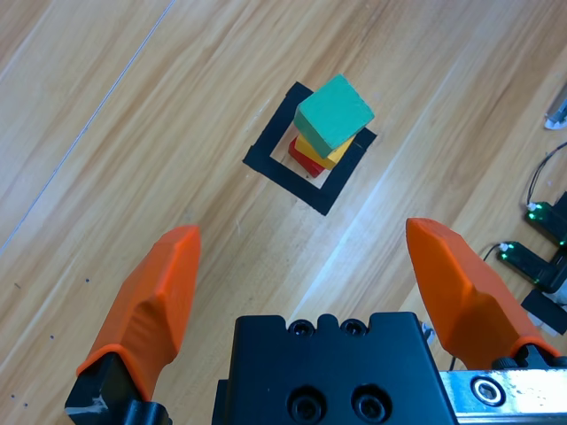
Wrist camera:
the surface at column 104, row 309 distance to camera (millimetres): 353
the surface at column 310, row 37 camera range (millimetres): 366
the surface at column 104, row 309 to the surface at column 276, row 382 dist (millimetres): 344
